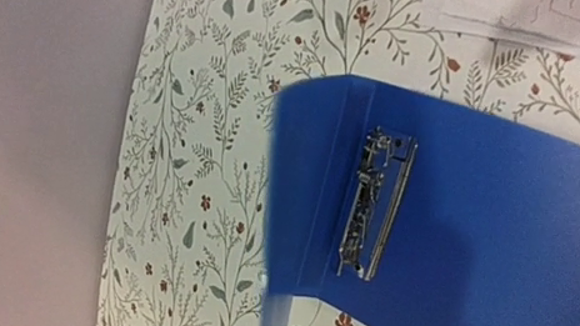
**Question:** Nudging the blue cover near (523, 277) so it sits nearer the image's vertical centre line means moving it which way, left or right?
(A) right
(B) left
**Answer:** (B) left

**Question:** Would pulling the metal clip to the left bring it closer to the centre of the photo?
(A) no
(B) yes
**Answer:** (B) yes

**Question:** Compared with panning right, does panning the camera left carry more or less chance of the blue cover near (523, 277) blocking the middle of the view?
(A) less
(B) more
**Answer:** (A) less

